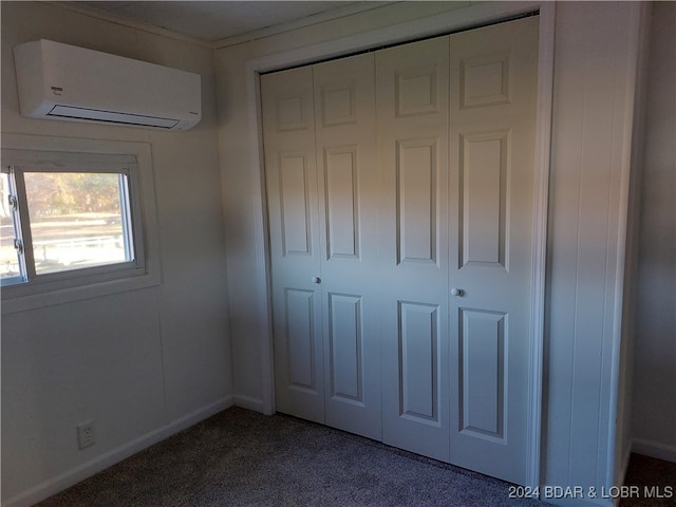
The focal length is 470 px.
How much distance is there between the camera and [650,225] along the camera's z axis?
7.30ft

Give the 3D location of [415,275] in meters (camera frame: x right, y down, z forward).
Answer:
(0.37, 0.10, 2.28)

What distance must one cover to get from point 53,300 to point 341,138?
156 centimetres

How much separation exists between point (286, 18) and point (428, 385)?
196 centimetres

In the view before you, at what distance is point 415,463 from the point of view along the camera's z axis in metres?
2.35

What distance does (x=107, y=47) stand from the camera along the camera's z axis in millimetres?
2275

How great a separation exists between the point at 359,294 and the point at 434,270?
0.46 meters

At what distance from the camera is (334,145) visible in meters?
2.46

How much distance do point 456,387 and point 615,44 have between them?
156cm

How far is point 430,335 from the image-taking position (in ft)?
7.53

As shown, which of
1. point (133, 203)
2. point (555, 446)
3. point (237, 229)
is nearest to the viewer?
point (555, 446)

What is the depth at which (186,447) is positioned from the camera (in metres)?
2.57

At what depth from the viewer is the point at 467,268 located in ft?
7.00

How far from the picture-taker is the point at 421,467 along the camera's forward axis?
2.31 meters

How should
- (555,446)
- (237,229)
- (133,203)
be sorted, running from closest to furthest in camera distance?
1. (555,446)
2. (133,203)
3. (237,229)

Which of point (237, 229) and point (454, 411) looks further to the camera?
point (237, 229)

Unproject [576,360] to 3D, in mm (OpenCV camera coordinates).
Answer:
(964, 434, 1915)

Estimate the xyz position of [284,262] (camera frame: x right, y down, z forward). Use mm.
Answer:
(-309, 52, 2744)

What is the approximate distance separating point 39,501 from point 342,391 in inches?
59.1

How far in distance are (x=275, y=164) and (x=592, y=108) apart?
5.23 feet

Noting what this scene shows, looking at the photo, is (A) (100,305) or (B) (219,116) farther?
(B) (219,116)

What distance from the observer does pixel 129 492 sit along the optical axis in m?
2.19

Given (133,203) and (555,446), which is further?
(133,203)
